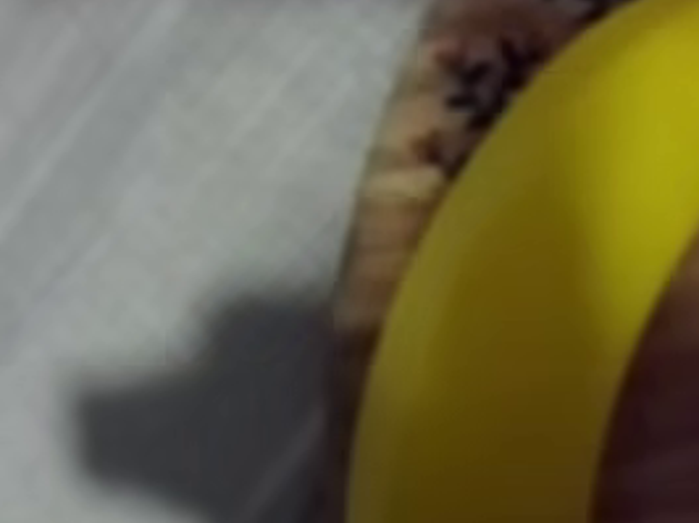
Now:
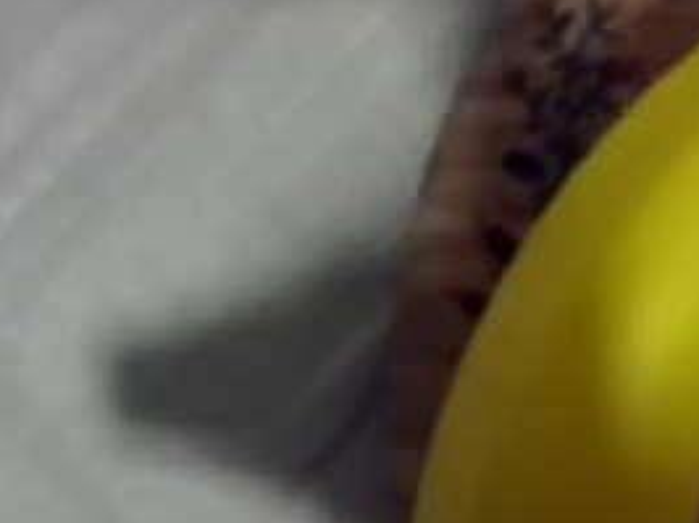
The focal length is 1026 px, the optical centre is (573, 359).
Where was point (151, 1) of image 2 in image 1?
[46, 91]
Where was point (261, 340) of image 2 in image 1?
[196, 451]
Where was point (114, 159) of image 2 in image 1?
[26, 265]
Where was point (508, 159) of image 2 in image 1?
hidden
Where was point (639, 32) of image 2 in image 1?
hidden
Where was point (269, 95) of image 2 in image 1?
[176, 184]
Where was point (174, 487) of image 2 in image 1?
out of view
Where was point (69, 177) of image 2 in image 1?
out of view
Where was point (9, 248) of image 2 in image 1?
out of view
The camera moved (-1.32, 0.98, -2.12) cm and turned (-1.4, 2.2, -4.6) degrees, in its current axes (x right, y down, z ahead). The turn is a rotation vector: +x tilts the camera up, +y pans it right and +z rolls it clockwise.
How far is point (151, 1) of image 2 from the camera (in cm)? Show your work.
In image 1: (46, 91)
Lens distortion: too large to triangulate
Depth ≈ 17.1 cm
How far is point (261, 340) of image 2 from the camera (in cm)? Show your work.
In image 1: (196, 451)
Lens distortion: too large to triangulate
Depth ≈ 18.3 cm
